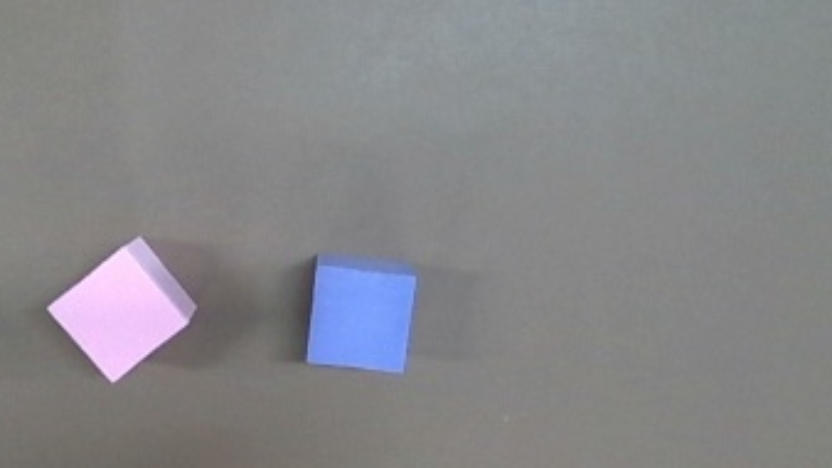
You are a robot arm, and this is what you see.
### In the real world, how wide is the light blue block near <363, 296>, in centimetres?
5.7 centimetres.

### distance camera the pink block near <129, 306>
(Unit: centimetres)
56.4 centimetres.

